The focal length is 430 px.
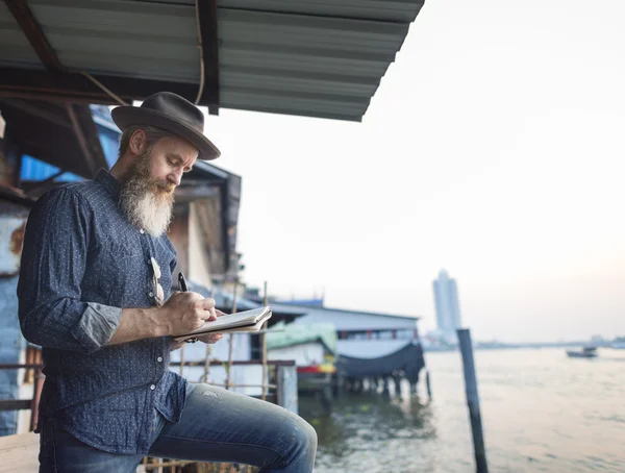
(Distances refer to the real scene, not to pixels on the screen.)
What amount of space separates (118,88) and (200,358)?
10493 millimetres

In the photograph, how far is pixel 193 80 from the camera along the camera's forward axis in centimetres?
336

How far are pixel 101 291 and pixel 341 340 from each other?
39.2 metres

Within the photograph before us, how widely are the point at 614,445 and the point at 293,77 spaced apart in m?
19.2

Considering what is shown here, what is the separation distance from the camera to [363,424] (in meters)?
21.7

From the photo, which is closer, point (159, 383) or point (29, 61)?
point (159, 383)

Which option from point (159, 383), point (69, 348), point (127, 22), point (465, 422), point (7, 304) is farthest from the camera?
point (465, 422)

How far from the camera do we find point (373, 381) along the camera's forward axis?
35594mm

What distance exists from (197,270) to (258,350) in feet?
12.3

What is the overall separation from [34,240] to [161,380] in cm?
70

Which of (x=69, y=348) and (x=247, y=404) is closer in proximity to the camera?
(x=69, y=348)

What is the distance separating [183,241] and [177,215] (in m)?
0.78

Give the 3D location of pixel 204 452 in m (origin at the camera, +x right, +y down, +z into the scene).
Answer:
(-0.44, 0.89, 1.76)

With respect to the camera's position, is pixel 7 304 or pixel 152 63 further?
pixel 7 304

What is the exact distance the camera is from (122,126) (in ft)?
6.56

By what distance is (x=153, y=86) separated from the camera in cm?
341

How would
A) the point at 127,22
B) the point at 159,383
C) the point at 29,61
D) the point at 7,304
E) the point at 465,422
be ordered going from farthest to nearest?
the point at 465,422
the point at 7,304
the point at 29,61
the point at 127,22
the point at 159,383

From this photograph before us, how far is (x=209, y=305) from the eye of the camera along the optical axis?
1559 mm

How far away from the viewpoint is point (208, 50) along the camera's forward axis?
291 cm

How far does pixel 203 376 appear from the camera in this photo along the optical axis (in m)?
7.25

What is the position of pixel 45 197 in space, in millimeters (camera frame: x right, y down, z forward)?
(-969, -142, 1548)

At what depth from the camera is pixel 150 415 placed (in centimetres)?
159

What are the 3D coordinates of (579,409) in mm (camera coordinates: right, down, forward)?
(14814, 9616, 23656)
